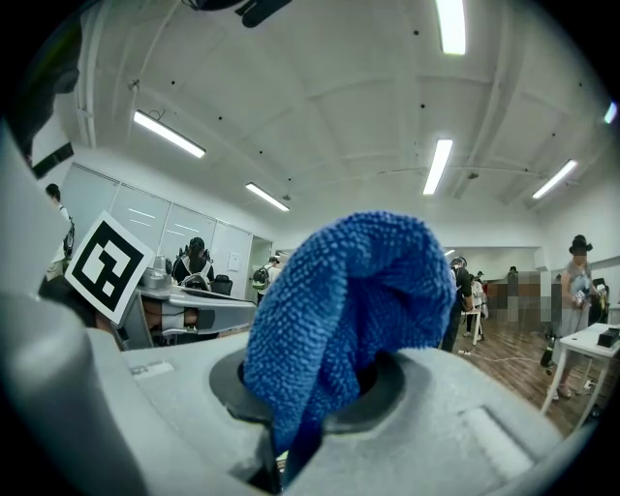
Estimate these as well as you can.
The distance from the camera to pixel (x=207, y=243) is 280cm.
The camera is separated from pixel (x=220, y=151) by 234cm.
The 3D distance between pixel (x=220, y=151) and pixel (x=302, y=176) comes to 191cm.
